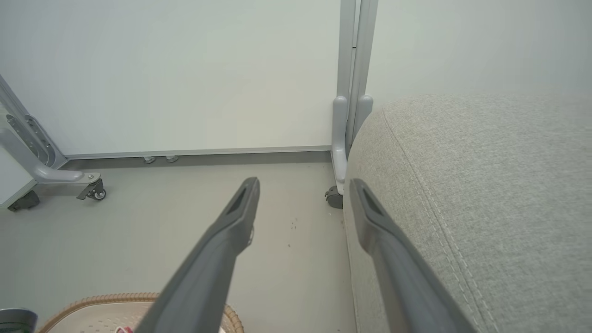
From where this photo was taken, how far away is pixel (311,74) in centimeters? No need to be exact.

That's 59 cm.

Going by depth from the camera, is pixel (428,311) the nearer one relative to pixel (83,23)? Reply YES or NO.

YES.

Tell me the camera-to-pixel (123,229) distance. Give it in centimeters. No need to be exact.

Approximately 63 cm.

